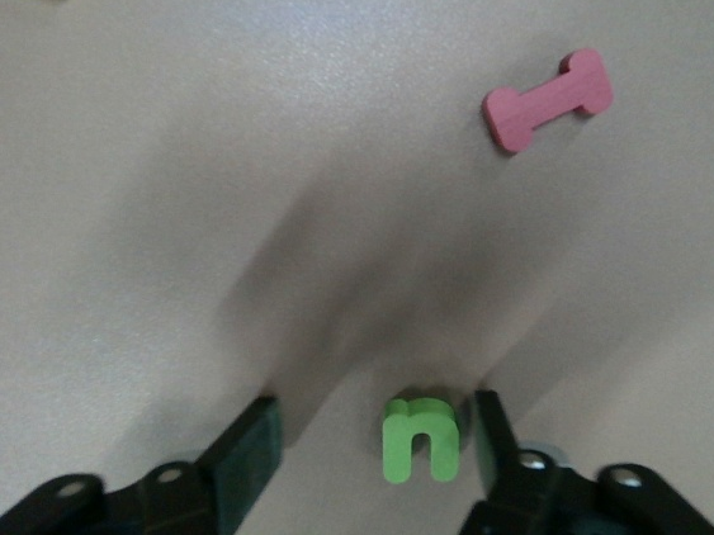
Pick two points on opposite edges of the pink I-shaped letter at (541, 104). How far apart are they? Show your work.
Physical span: about 3.3 cm
Edge pixels: (490, 129), (607, 73)
Apparent span = sqrt((607 - 490)^2 + (129 - 73)^2) = 130 px
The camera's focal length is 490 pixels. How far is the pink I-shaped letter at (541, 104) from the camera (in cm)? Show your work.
Depth = focal length * physical span / apparent span = 490 * 3.3 / 130 = 12.4 cm
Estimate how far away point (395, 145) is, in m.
0.134
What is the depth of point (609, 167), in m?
0.139
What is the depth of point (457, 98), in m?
0.132
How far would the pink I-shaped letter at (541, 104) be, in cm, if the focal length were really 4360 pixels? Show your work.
Depth = focal length * physical span / apparent span = 4360 * 3.3 / 130 = 110.7 cm
